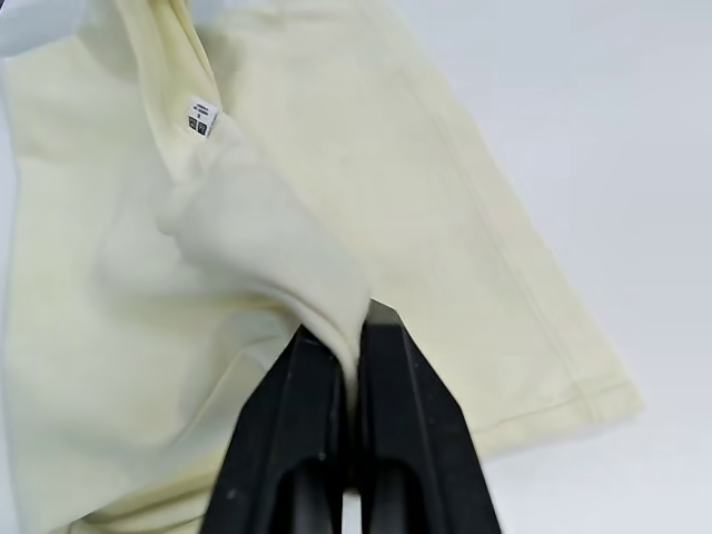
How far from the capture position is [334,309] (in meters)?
0.068

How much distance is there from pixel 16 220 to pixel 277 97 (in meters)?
0.176

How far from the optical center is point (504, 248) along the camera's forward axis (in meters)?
0.178

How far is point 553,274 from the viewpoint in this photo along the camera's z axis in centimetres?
17.2

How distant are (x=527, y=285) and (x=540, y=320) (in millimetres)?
19

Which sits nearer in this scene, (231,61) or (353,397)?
(353,397)

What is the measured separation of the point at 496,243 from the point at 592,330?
6.0 centimetres

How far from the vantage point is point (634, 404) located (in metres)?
0.144

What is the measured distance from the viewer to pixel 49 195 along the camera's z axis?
0.208 meters

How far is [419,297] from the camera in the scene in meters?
0.169

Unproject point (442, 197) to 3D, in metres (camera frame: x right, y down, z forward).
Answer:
(0.049, -0.050, 0.193)

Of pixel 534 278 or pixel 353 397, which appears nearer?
pixel 353 397

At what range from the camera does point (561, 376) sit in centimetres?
15.1

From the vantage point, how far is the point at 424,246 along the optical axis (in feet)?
0.595

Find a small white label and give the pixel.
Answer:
(200,117)

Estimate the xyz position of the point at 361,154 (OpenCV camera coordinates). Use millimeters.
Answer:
(3, -82, 211)

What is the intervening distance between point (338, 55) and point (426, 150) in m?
0.101
